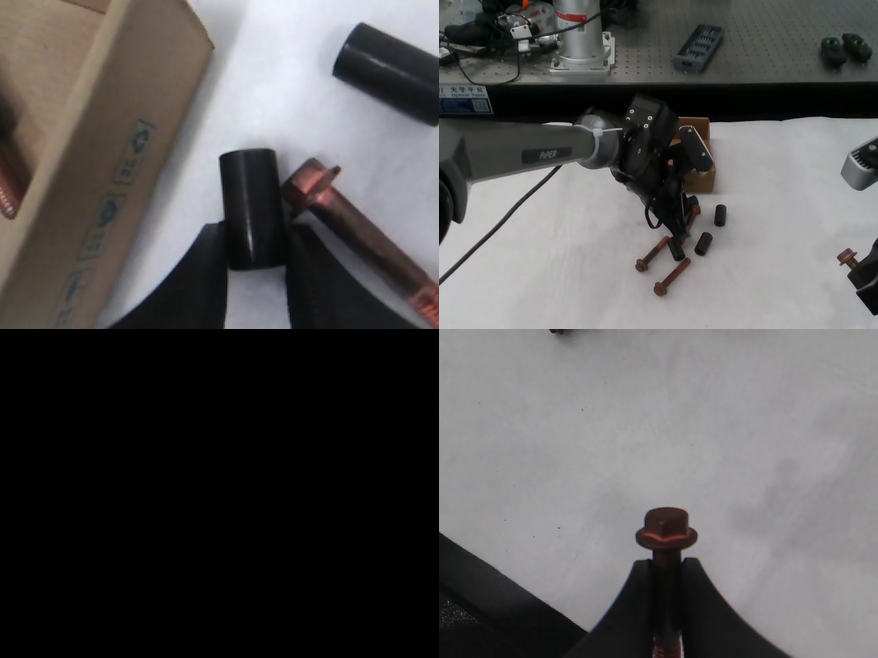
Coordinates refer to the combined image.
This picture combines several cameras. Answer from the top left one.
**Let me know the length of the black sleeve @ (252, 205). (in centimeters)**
3.1 cm

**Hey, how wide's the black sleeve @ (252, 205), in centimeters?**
1.6 cm

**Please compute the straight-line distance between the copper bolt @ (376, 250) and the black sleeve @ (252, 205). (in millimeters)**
34 mm

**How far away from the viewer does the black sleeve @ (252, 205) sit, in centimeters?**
10.8 cm

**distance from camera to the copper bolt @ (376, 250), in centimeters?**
10.4 cm

